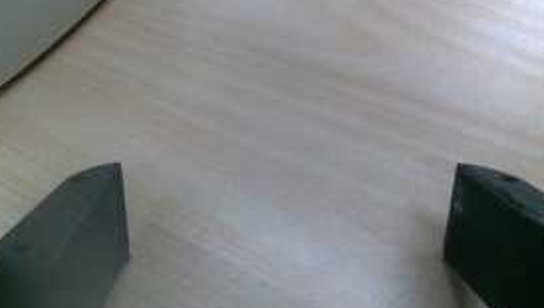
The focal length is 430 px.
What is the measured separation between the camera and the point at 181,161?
0.478 feet

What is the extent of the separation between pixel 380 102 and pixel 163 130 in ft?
0.254

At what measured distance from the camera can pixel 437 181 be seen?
14.1 cm

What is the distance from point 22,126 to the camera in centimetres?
15.4

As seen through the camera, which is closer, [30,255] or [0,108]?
[30,255]

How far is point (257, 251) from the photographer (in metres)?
0.130

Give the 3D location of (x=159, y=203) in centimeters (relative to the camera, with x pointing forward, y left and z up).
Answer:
(13.8, 3.6, -1.6)

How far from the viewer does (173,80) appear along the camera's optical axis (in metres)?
0.163

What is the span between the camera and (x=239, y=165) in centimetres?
14.4

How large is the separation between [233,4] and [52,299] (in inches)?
5.70

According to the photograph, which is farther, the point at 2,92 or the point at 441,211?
the point at 2,92

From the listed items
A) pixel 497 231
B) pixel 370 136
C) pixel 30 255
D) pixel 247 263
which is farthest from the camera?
pixel 370 136

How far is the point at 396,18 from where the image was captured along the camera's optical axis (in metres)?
0.175

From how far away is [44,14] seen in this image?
16.5cm

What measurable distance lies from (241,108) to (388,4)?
0.076m

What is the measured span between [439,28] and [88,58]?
0.139 meters

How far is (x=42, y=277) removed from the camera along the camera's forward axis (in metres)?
0.063

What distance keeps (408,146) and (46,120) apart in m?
0.130

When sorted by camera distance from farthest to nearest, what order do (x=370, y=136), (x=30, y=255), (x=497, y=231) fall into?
(x=370, y=136), (x=497, y=231), (x=30, y=255)

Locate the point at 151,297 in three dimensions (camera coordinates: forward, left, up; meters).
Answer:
(0.123, 0.035, -0.042)

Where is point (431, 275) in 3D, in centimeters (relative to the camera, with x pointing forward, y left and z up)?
(12.7, -4.6, -3.5)

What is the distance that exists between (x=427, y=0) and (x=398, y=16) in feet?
0.051
